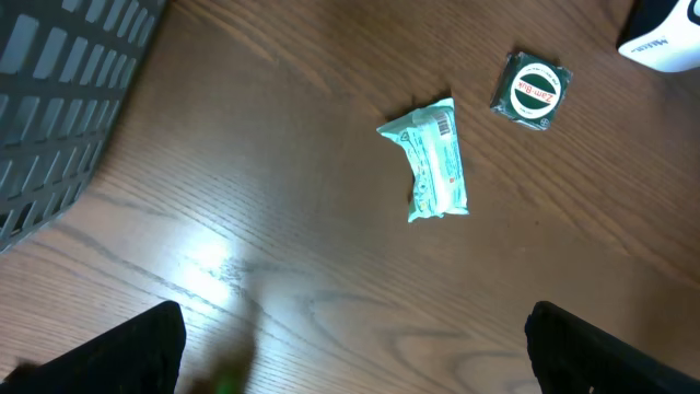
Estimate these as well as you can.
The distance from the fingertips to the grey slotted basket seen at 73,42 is 22.4 centimetres.
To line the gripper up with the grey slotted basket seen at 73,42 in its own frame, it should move 15.7 centimetres left and 6.4 centimetres up.
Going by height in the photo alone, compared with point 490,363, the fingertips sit higher.
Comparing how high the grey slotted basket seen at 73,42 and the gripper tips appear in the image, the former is higher.
